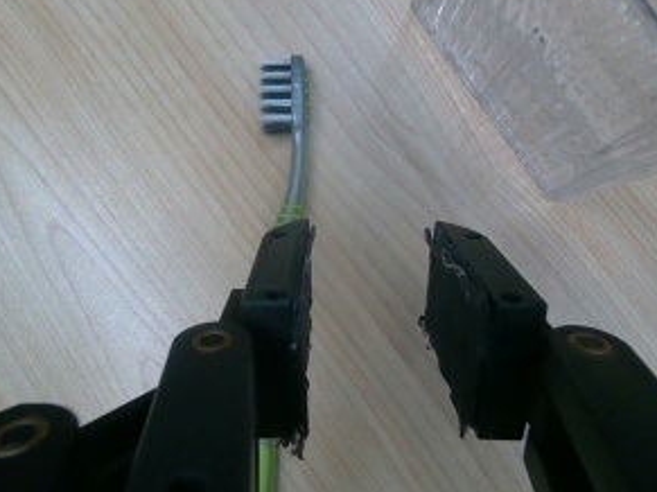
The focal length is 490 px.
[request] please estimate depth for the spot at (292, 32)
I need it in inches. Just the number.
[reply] 7.4
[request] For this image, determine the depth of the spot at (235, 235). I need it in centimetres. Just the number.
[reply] 17.9
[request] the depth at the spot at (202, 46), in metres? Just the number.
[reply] 0.186
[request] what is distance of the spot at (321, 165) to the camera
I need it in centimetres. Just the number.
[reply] 18.4
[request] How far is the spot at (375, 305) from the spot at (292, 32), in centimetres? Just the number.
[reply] 11.0
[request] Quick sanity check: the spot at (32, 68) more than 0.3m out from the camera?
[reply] No.
